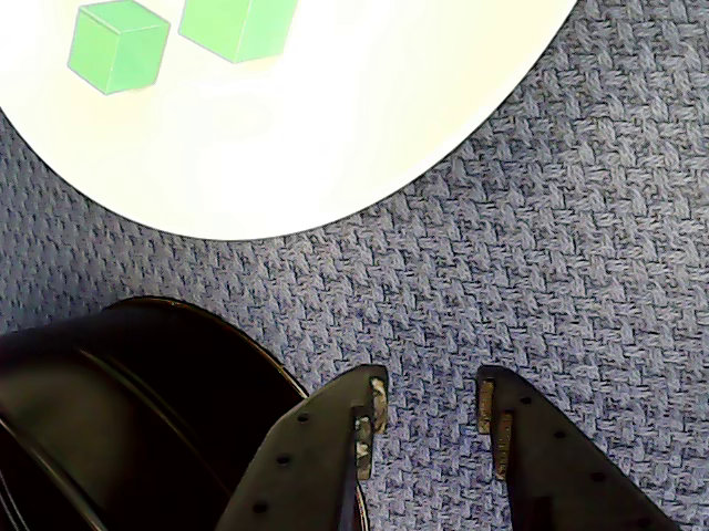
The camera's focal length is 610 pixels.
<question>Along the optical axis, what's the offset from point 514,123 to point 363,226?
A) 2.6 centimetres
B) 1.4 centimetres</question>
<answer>A) 2.6 centimetres</answer>
